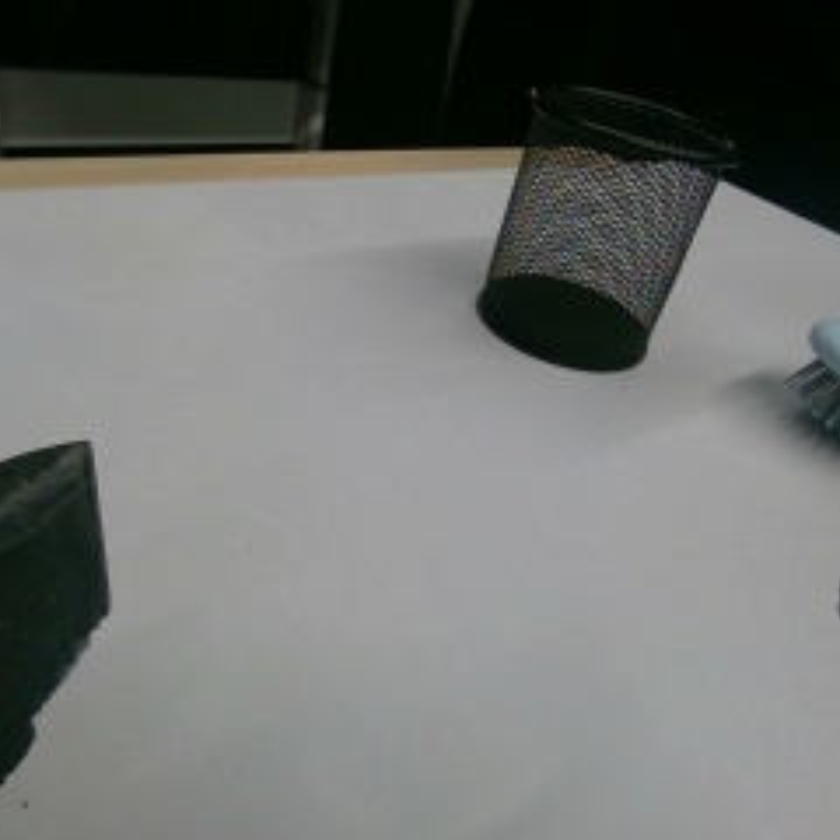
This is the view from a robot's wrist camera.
The width across the cup works out to 2.9 inches.
